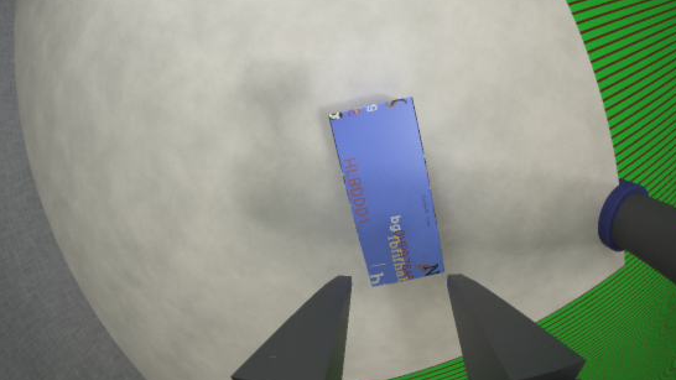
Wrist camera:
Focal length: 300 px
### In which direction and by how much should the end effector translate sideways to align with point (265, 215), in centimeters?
left 12.8 centimeters

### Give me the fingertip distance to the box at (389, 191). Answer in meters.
approx. 0.076 meters

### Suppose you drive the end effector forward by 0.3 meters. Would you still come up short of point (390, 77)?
no

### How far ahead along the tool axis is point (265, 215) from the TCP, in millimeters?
approx. 145 millimeters

